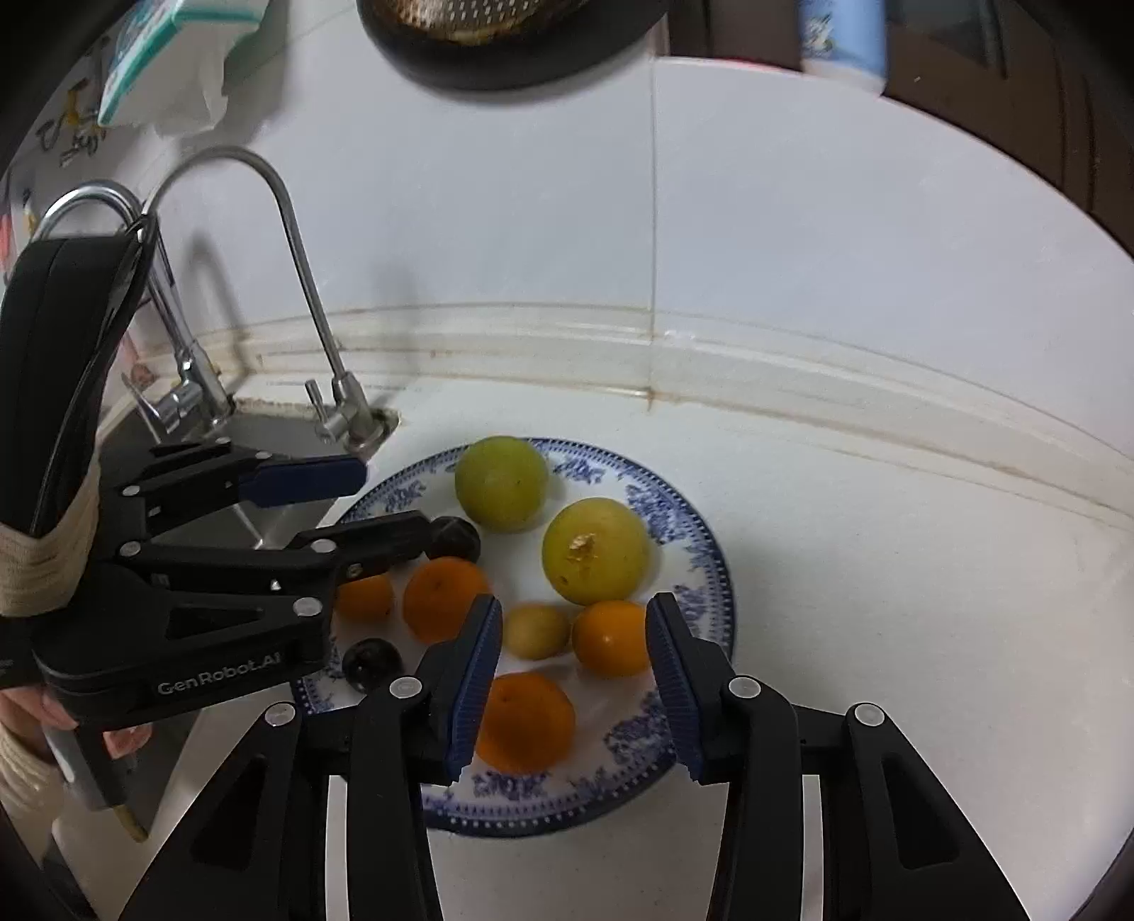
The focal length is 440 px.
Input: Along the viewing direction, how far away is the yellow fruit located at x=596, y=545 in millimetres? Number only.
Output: 172
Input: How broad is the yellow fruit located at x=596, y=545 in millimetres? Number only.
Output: 46
